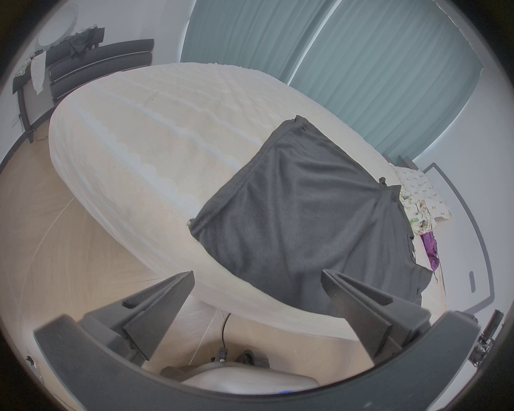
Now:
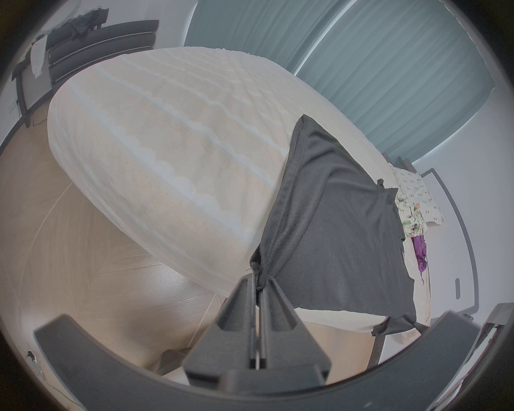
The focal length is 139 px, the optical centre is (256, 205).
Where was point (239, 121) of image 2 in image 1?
[227, 125]
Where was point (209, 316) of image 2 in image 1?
[211, 332]
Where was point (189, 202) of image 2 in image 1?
[170, 202]
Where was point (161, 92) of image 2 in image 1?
[152, 104]
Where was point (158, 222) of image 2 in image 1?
[142, 224]
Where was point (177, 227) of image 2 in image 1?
[159, 229]
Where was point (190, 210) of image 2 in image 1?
[171, 210]
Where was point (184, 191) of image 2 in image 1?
[166, 191]
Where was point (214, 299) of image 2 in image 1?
[216, 313]
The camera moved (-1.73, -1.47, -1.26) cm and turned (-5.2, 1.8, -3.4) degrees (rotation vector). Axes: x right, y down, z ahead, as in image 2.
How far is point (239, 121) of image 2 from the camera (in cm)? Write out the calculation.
Match in image 1: (227, 125)
Lens distortion: too large to triangulate
Estimated depth ≈ 20.6 cm
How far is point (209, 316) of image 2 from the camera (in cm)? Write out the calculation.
Match in image 1: (211, 332)
Lens distortion: too large to triangulate
Estimated depth ≈ 40.0 cm
